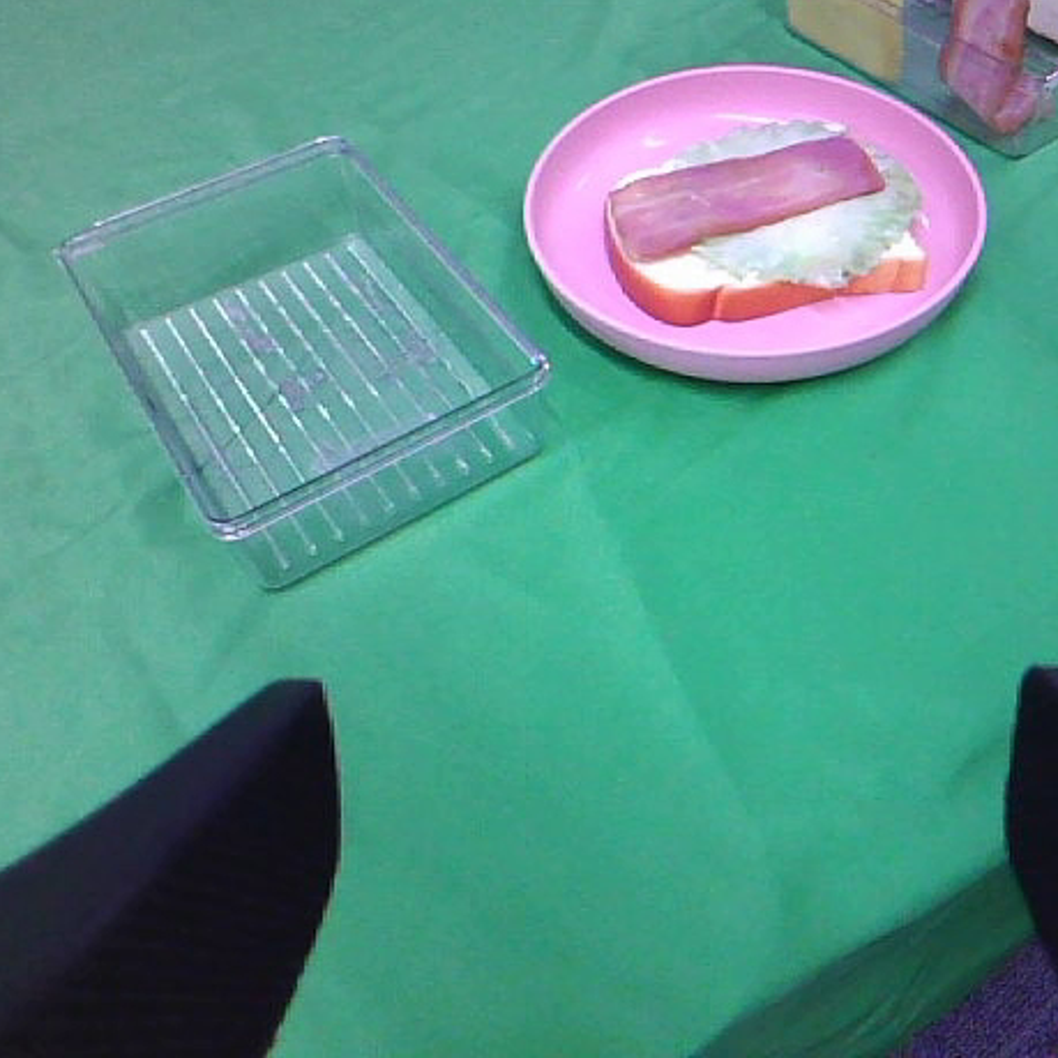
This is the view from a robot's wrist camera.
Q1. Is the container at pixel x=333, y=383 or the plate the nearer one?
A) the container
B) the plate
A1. A

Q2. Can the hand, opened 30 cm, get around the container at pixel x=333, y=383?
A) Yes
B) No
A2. A

